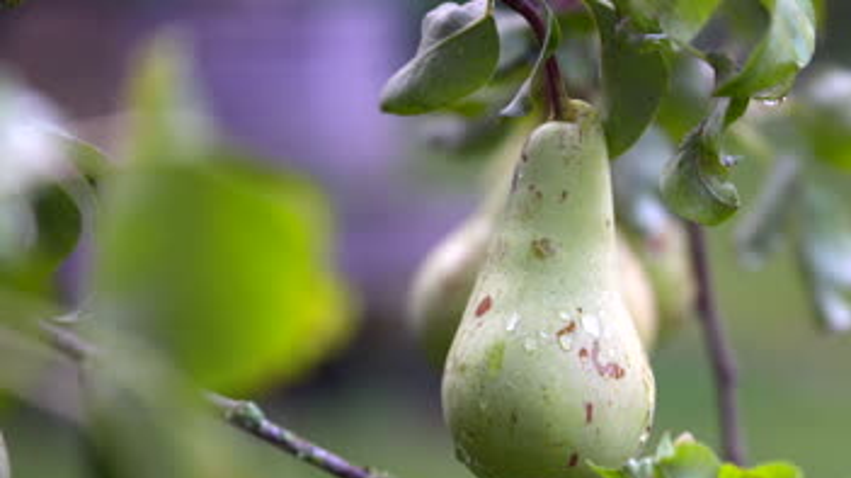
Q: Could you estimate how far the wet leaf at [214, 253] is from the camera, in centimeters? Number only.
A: 45.7
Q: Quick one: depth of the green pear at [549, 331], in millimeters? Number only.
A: 641
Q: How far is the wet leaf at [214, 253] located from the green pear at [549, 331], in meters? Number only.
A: 0.195
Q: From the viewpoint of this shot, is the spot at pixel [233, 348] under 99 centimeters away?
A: Yes.
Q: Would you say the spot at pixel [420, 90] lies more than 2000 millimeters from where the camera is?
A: No.
